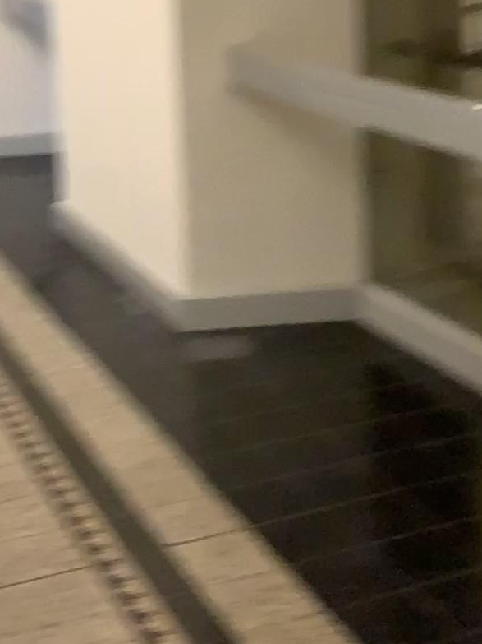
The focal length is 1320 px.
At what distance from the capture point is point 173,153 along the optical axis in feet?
14.4

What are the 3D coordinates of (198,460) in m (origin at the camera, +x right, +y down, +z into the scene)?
(-0.11, 0.36, 3.52)

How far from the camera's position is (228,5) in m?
4.22

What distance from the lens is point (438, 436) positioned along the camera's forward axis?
3571 mm

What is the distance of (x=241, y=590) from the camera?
2896 mm

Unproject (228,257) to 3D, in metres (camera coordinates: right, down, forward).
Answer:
(-0.04, -0.22, 4.52)

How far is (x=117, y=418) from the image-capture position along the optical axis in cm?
380

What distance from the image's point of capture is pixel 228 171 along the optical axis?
14.4 ft

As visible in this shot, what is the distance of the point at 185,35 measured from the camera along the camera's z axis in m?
4.23

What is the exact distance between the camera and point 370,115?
3.39 m

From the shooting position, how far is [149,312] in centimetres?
466
